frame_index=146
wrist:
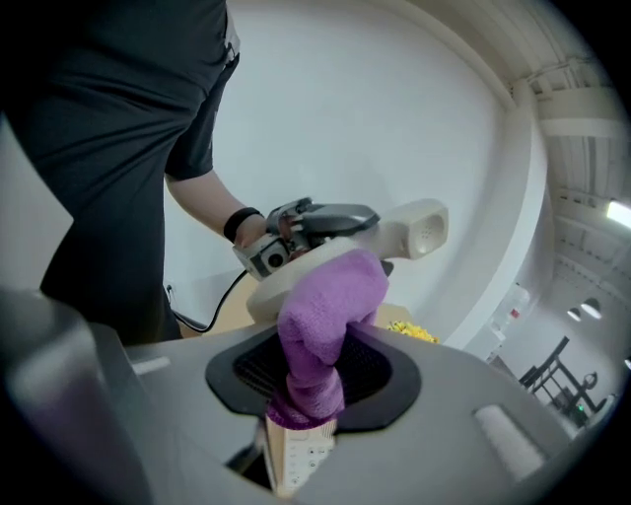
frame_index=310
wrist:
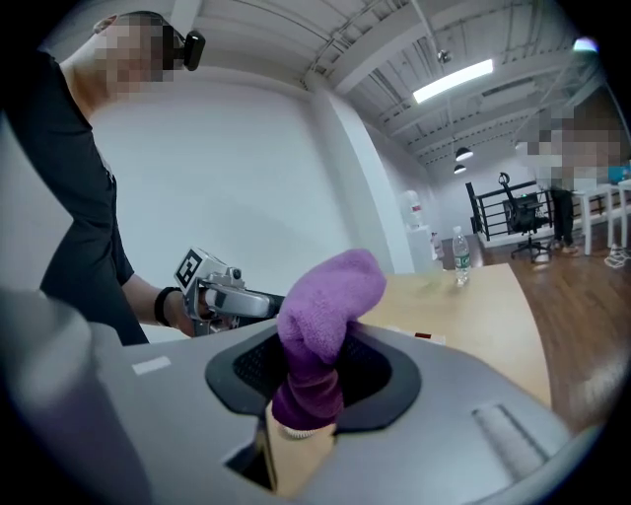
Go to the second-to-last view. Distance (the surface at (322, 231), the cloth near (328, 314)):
9.3 cm
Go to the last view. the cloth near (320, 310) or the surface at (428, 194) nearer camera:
the cloth near (320, 310)
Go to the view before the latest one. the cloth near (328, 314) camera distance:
8.2 cm
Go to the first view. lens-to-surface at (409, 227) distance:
11.1 cm
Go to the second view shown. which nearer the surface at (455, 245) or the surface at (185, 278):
the surface at (185, 278)
